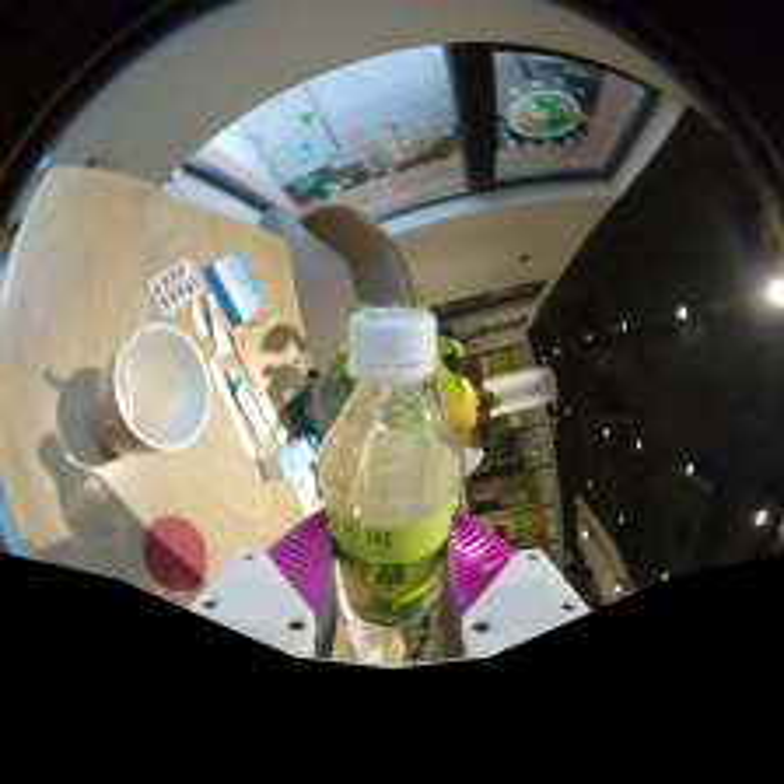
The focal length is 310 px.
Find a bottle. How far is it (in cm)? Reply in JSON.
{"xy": [390, 460], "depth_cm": 9.0}
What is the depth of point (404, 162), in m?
1.14
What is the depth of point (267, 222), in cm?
92.4
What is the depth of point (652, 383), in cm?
236.9
